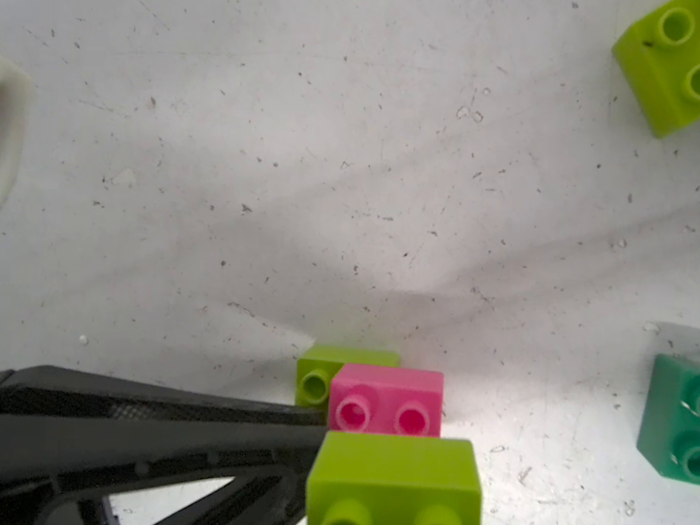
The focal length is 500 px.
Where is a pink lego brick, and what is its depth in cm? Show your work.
Pixel: (381, 399)
Opposite edges: (330, 395), (441, 405)
Size in the image = sqrt((441 - 330)^2 + (405 - 395)^2) = 111 px
True size ≈ 3.1 cm
Depth = focal length * true size / size in the image = 500 * 3.1 / 111 = 14.0 cm
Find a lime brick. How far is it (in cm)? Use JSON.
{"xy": [391, 489], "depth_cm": 8.9}
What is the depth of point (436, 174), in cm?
16.9
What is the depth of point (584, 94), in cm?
16.2
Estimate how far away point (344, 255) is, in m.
0.175
